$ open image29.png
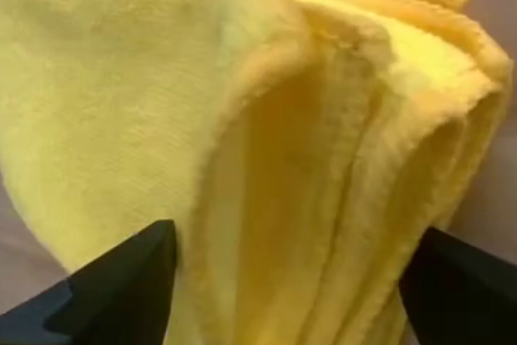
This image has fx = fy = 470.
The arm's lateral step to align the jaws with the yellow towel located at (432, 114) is 2 cm to the right.
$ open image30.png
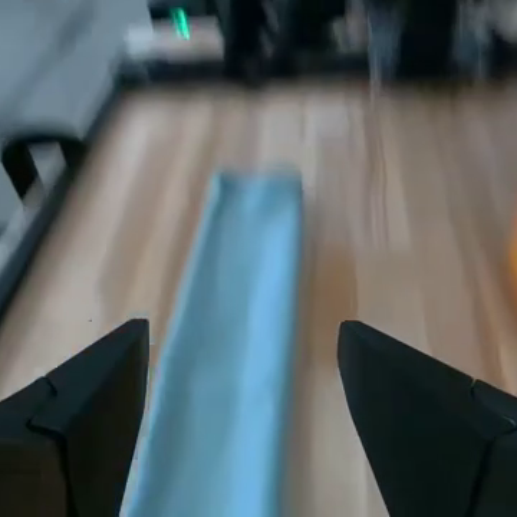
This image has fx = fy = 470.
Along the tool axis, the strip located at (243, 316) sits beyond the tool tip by 21 cm.
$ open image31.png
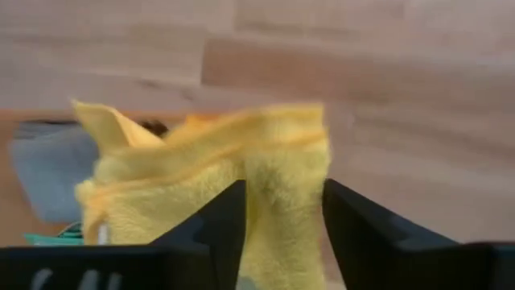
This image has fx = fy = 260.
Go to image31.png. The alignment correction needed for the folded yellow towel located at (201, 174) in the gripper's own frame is 4 cm to the left and 1 cm up.
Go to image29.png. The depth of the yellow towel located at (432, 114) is 8 cm.
